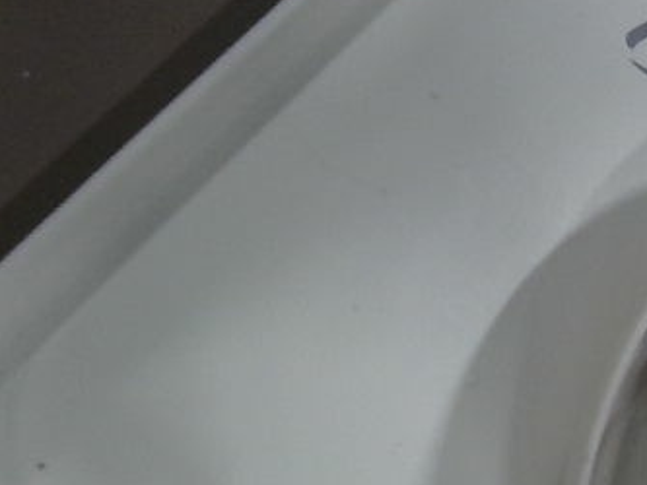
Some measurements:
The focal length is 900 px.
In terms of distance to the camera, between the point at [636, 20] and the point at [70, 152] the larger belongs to the point at [636, 20].
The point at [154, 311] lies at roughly 174 millimetres from the camera.
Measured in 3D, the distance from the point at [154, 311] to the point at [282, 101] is 49 millimetres.
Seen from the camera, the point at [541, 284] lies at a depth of 203 millimetres.
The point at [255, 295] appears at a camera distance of 180 millimetres.
